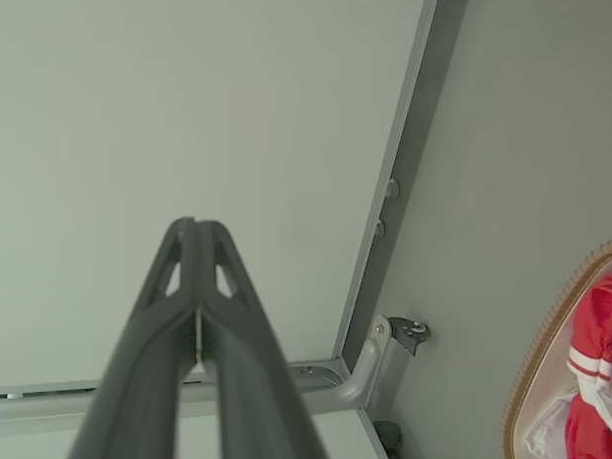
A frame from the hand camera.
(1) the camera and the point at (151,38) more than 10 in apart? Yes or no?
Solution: yes
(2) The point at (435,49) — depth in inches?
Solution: around 32.5 in
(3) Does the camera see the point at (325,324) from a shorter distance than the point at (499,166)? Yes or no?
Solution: no
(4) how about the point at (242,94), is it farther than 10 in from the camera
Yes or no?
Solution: yes
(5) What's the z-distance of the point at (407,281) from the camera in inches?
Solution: around 39.2 in
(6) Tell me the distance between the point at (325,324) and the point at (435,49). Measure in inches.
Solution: around 22.2 in
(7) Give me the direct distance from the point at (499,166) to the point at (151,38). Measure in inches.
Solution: around 20.4 in
